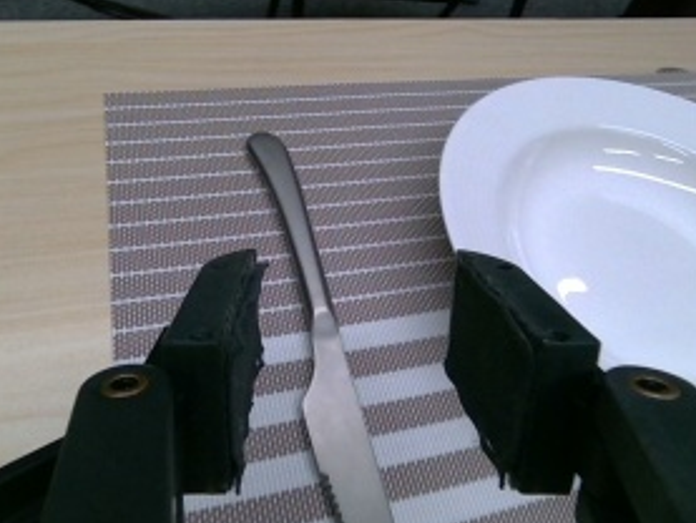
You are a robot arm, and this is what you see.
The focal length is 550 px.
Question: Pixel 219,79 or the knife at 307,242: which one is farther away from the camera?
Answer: The more distant is pixel 219,79.

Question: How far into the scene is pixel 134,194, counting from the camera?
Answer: Estimated at 237 mm.

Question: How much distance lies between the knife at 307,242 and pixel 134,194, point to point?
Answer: Straight line: 81 mm.

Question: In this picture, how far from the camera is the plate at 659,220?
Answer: I'd estimate 283 mm.

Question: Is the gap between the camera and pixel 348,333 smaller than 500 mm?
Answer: yes

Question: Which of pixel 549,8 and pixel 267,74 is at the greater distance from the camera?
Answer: Pixel 549,8 is deeper.

